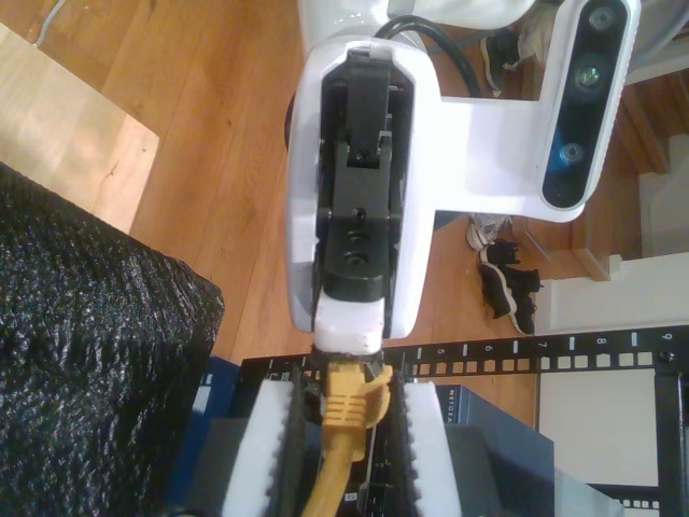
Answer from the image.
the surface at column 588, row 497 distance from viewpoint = 947 millimeters
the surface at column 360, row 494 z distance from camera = 547 millimeters
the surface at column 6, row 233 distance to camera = 474 millimeters
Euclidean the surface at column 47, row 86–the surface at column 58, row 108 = 22 millimeters
